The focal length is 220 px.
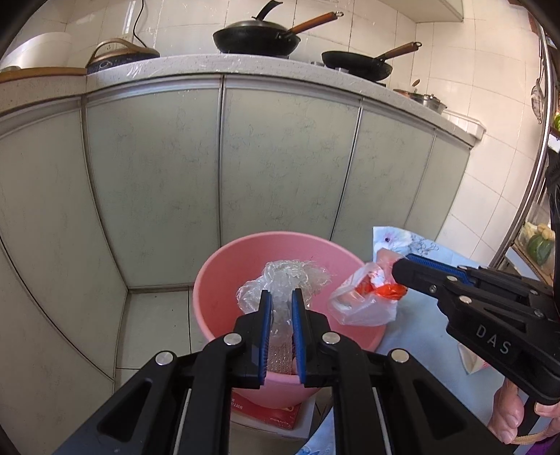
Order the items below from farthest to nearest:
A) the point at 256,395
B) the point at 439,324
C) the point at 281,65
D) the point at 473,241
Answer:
the point at 473,241, the point at 281,65, the point at 256,395, the point at 439,324

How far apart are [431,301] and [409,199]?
70.9 cm

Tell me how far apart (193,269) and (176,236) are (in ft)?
0.488

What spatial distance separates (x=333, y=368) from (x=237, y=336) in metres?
0.038

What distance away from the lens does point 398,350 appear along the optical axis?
0.064m

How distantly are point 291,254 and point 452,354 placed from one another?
0.918ft

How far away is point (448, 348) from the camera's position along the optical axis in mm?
187

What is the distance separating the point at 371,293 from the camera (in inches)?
6.29

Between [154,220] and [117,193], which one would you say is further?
[154,220]

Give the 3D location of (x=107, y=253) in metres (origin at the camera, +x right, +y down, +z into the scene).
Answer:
(-0.549, 0.074, 0.549)

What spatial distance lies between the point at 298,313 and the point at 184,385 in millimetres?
58

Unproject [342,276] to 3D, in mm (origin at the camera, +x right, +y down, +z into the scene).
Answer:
(92, 71, 312)

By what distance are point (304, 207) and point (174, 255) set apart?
452 mm

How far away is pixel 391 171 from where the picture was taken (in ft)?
2.396

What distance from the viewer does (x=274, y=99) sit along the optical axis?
0.505 meters

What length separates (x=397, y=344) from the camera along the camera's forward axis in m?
0.194

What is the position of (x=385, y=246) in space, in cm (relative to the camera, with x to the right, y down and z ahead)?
(18.7, 3.2, 36.6)

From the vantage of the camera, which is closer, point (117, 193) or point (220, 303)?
point (220, 303)

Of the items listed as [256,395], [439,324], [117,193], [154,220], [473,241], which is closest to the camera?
[439,324]

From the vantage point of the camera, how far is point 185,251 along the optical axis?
674mm

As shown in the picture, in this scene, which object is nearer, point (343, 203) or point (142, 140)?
point (142, 140)

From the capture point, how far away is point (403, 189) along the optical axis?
79.5 cm

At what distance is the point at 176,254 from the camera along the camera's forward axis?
2.194ft
